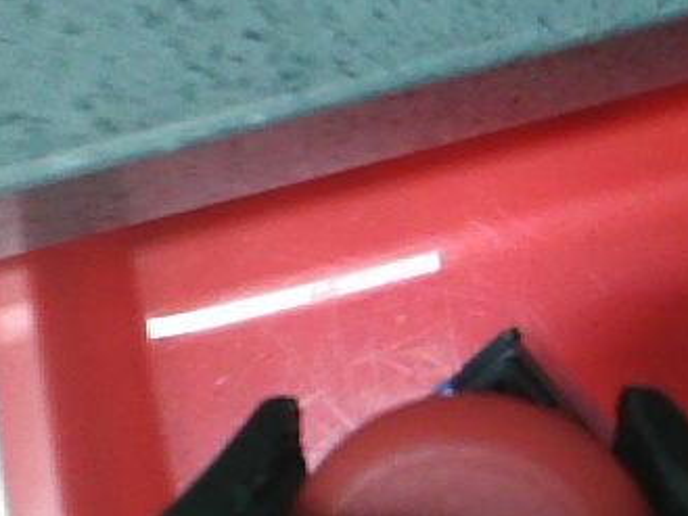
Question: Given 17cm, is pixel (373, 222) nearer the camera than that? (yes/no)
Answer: no

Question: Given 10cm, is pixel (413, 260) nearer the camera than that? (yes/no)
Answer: no

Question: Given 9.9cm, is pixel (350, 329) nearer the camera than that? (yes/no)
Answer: no

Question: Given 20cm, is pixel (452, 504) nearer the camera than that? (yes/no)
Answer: yes

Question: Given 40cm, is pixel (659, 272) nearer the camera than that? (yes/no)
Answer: yes

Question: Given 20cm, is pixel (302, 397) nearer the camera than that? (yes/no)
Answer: no

